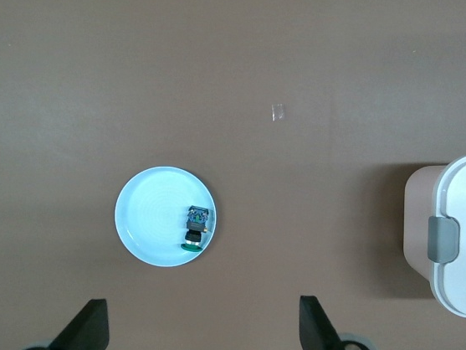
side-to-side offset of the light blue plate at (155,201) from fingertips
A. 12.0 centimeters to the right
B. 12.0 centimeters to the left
B.
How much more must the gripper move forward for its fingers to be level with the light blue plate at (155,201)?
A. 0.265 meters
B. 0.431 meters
B.
